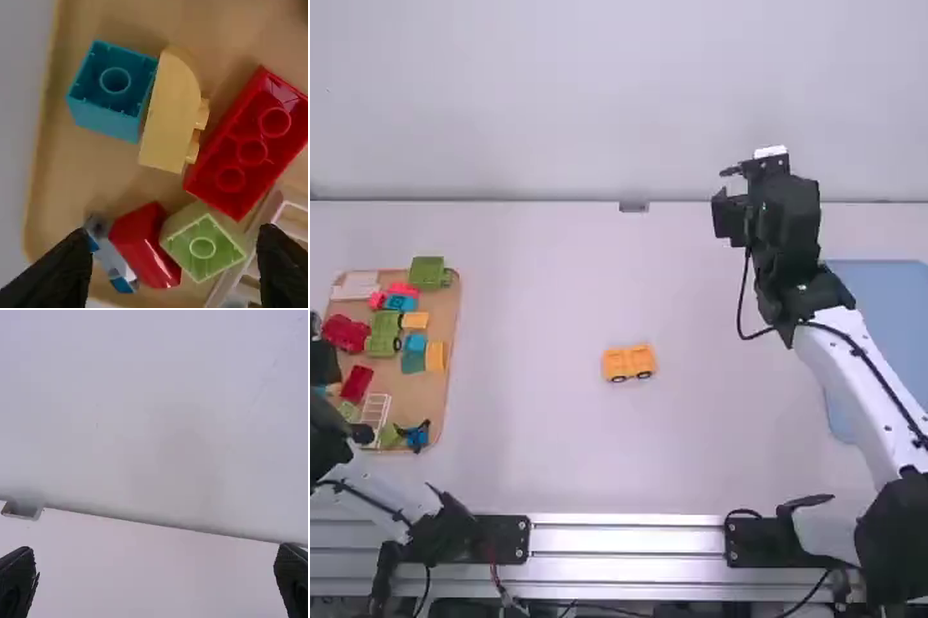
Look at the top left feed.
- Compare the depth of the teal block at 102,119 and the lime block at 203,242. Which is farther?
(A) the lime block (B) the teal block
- (A) the lime block
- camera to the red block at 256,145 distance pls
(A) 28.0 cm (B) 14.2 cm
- (B) 14.2 cm
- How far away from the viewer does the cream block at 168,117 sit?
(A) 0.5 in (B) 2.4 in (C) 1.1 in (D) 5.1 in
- (D) 5.1 in
